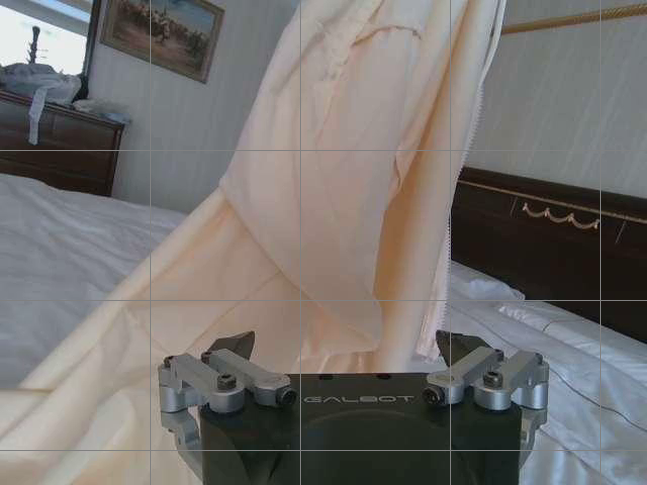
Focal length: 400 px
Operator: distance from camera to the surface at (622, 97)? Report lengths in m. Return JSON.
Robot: {"estimate_m": 1.70}
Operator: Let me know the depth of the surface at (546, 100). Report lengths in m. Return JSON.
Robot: {"estimate_m": 1.97}
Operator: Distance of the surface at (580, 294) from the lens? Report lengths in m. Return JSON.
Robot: {"estimate_m": 1.69}
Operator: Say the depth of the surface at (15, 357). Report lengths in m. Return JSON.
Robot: {"estimate_m": 0.51}
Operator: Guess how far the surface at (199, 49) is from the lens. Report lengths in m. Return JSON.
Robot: {"estimate_m": 3.28}
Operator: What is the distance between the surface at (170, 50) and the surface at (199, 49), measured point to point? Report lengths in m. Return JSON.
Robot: {"estimate_m": 0.24}
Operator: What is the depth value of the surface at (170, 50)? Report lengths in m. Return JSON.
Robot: {"estimate_m": 3.18}
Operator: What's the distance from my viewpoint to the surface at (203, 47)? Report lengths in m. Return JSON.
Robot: {"estimate_m": 3.30}
